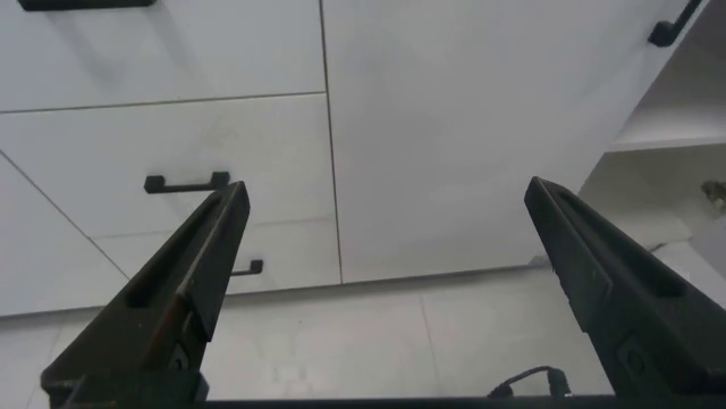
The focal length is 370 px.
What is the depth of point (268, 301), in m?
0.839
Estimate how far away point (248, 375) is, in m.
0.743
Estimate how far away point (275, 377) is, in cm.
74.3
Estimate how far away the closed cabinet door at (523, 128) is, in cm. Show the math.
Physical size ≈ 39.8 cm
Opposite edges: (334, 141), (625, 122)
Apparent size = √((625 - 334)² + (141 - 122)²) = 292 px
Depth = focal length × physical size / apparent size = 370 × 39.8 / 292 = 50.4 cm
